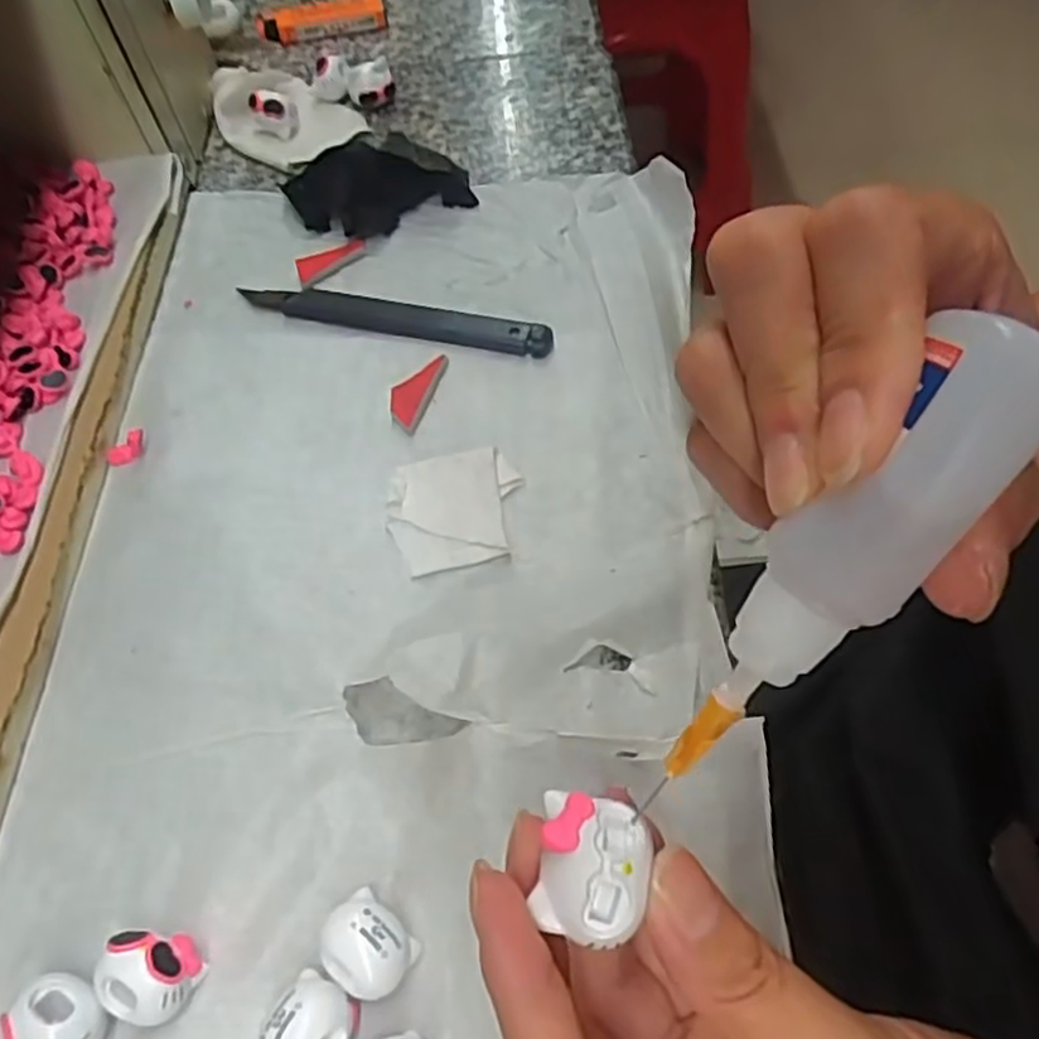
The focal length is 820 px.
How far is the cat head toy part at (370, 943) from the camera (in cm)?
22.4
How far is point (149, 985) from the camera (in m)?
0.215
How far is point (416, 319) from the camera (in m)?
0.359
